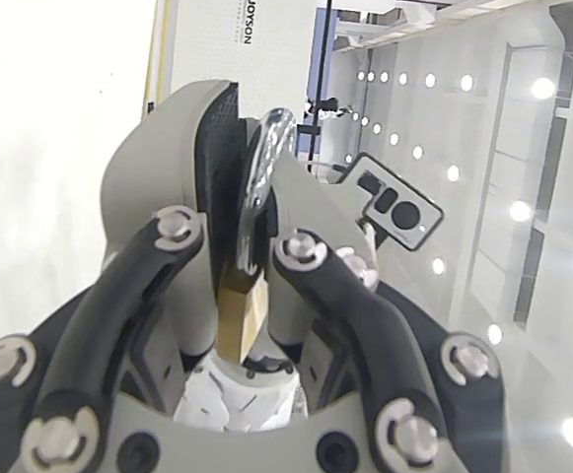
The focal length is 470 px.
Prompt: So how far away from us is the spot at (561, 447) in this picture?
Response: 8.3 meters

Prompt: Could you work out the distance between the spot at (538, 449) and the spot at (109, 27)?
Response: 10.0 meters

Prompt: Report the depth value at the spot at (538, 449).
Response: 8.7 meters

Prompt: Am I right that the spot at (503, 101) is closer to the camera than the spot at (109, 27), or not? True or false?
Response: false

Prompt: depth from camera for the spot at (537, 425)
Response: 8.7 meters

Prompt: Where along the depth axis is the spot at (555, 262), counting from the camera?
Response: 8.1 meters

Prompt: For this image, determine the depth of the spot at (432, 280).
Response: 10.3 meters

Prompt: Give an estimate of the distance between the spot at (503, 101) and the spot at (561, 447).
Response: 5.8 meters

